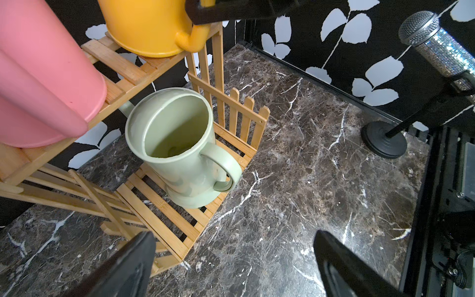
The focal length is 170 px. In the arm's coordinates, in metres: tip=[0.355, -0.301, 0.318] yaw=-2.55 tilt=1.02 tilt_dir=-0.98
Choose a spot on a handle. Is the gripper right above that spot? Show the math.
Handle: pixel (211, 151)
Where the gripper would land: (232, 248)
Offset right in the picture ≈ -0.027 m
Offset up in the picture ≈ 0.095 m
Picture right, in the arm's axes = (cos(yaw), sin(yaw)) = (cos(-2.55), sin(-2.55)) = (-0.830, -0.558)
Picture up, in the arm's axes = (-sin(yaw), cos(yaw)) = (0.558, -0.830)
Move = offset right × picture right + offset up × picture up = -0.027 × (-0.830, -0.558) + 0.095 × (0.558, -0.830) = (0.075, -0.064) m
New position = tip + move = (0.355, -0.301) + (0.075, -0.064) = (0.430, -0.365) m
Length of the move = √(0.075² + (-0.064)²) = 0.099 m
Lined up (within 0.02 m)? 0.099 ≥ 0.02, so no
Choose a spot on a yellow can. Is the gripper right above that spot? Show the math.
Yellow can: pixel (151, 27)
Where the gripper would land: (232, 248)
Offset right in the picture ≈ -0.075 m
Offset up in the picture ≈ 0.156 m
Picture right, in the arm's axes = (cos(yaw), sin(yaw)) = (cos(-2.55), sin(-2.55)) = (-0.830, -0.558)
Picture up, in the arm's axes = (-sin(yaw), cos(yaw)) = (0.558, -0.830)
Move = offset right × picture right + offset up × picture up = -0.075 × (-0.830, -0.558) + 0.156 × (0.558, -0.830) = (0.149, -0.088) m
New position = tip + move = (0.355, -0.301) + (0.149, -0.088) = (0.504, -0.389) m
Length of the move = √(0.149² + (-0.088)²) = 0.173 m
Lined up (within 0.02 m)? 0.173 ≥ 0.02, so no
